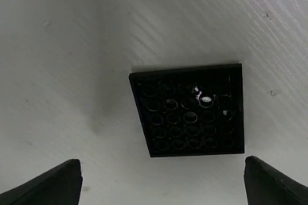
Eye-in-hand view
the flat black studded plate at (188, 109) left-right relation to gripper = Right.
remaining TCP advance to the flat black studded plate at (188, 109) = 1.6 centimeters.
